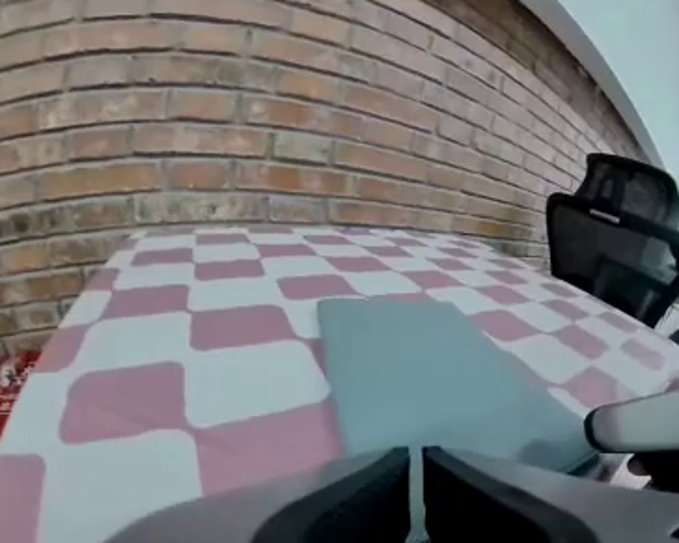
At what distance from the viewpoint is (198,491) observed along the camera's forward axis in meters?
0.109

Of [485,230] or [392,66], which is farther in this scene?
[485,230]

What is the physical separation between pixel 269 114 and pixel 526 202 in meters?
0.823

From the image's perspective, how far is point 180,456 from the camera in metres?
0.125

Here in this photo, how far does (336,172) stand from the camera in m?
0.583

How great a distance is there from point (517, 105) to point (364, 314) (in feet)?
2.661

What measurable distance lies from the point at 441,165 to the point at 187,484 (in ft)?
2.415

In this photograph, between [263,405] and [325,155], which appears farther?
[325,155]

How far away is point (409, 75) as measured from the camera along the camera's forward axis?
1.802 ft

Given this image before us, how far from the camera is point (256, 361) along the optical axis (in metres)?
0.203

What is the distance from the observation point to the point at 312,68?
1.609ft

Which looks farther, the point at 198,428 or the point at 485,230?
the point at 485,230

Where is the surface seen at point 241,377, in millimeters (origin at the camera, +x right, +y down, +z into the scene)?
(-69, 70, 185)

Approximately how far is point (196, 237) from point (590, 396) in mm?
564

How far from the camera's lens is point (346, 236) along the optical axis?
56.9 centimetres

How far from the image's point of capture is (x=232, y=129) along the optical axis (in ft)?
1.607

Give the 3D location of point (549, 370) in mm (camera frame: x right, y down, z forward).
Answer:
(192, 90, 202)
